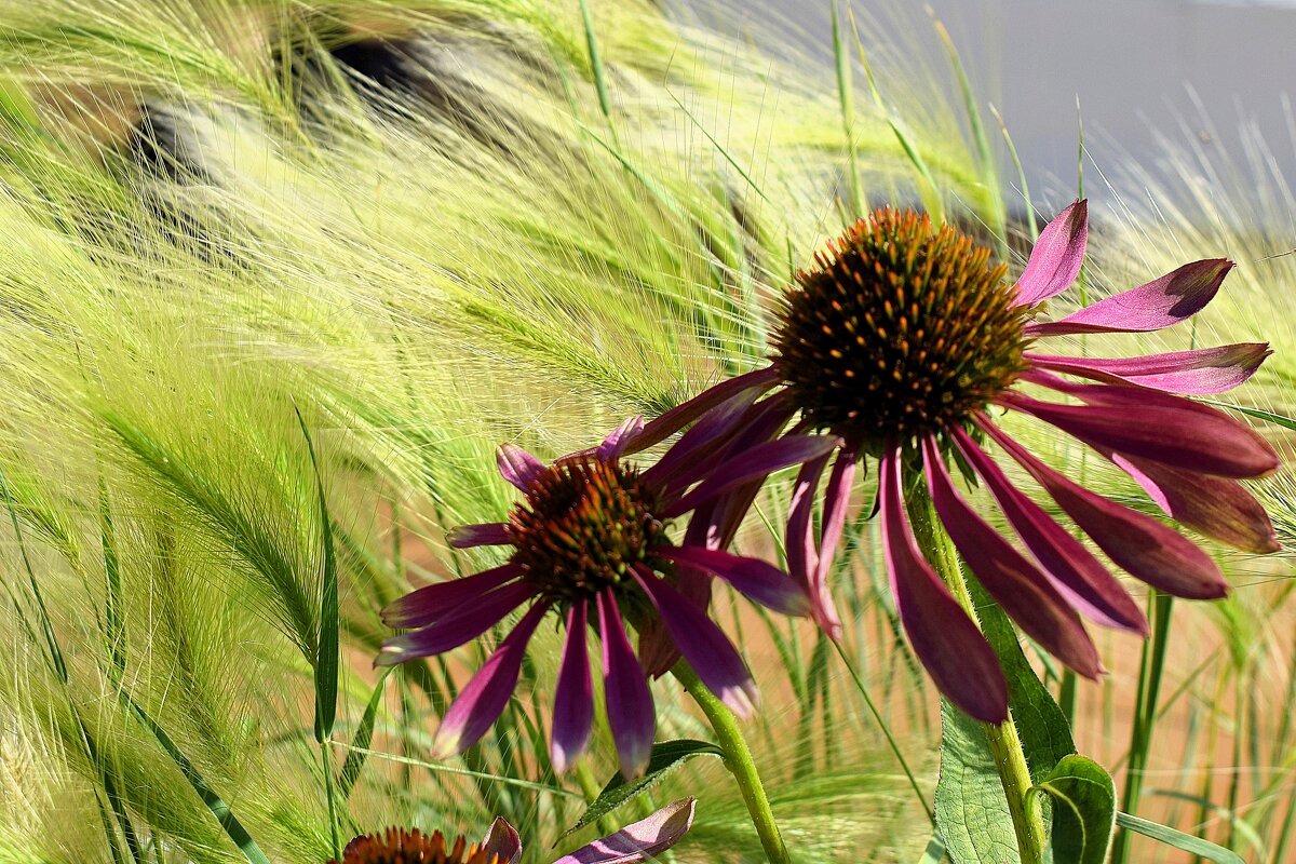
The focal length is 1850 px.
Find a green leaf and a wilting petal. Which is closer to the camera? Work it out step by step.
Green leaf: at (326, 610), depth: about 28.7 cm
Wilting petal: at (935, 616), depth: about 23.4 cm
Comparison: 23.4 < 28.7
Closer: wilting petal
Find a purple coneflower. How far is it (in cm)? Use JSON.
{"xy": [933, 403], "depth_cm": 26.3}
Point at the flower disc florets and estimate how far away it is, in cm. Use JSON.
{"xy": [899, 331], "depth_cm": 27.1}
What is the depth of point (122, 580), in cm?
30.6
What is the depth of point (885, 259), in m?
0.28
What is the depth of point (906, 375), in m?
0.26
